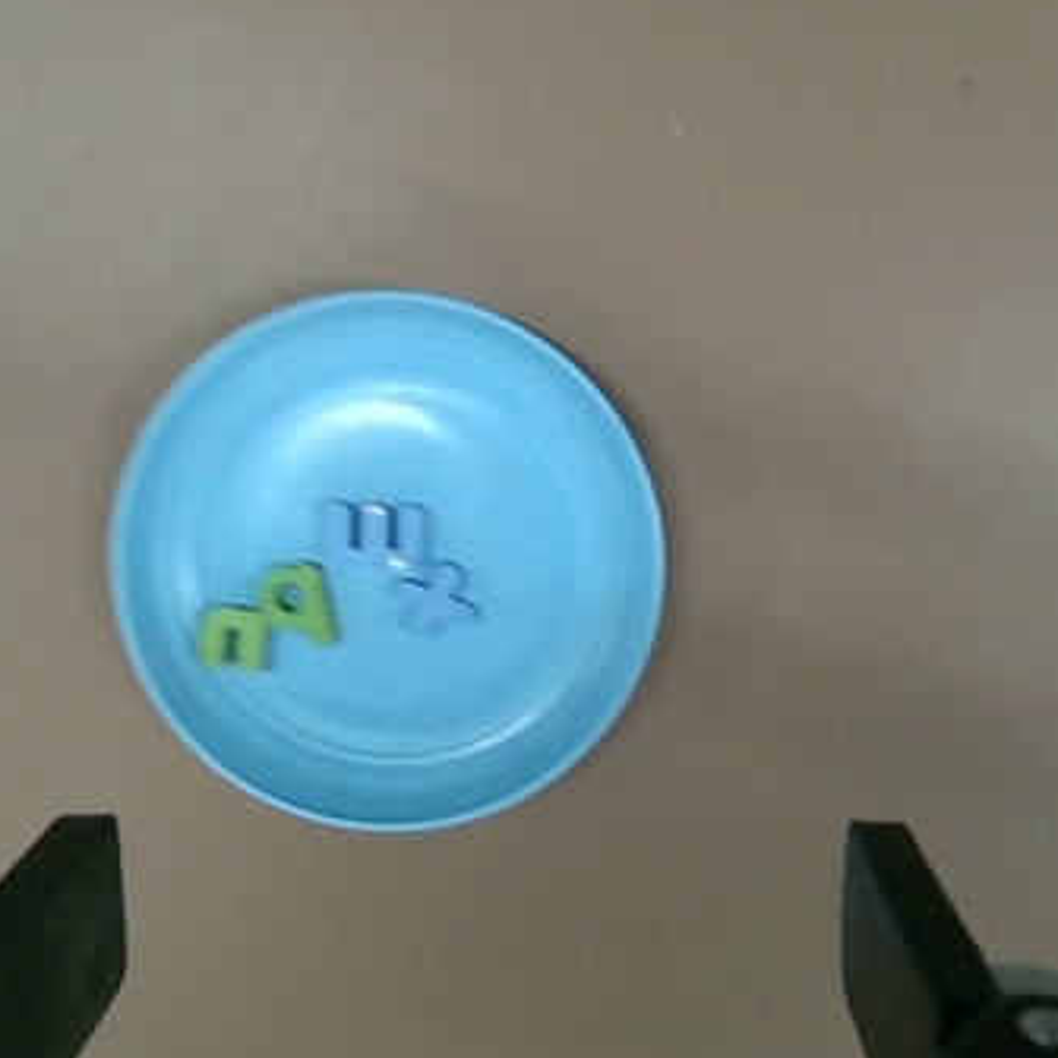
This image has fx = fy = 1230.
[request] After a horizontal flip of this frame, like a selfie preview, where would the green letter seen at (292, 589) appear: right or left?
(A) right
(B) left
[reply] (A)
[request] Is the right half of the image free of the green letter?
(A) no
(B) yes
[reply] (B)
